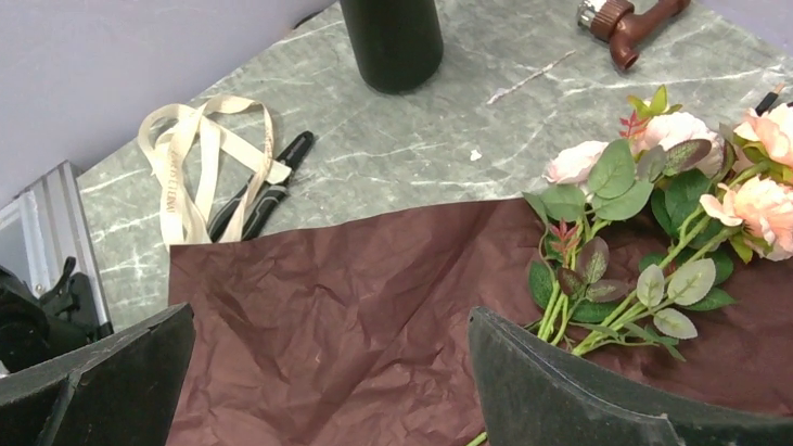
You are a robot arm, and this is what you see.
1. is the pink bloom seen at [568, 168] right of my fingertips?
yes
2. quick one: gripper goes right, does it move away from the flower seen at [760, 205]?
no
3. Moving 500 mm along the pointing direction, do the gripper's fingertips overshoot the pink bloom seen at [568, 168]?
yes
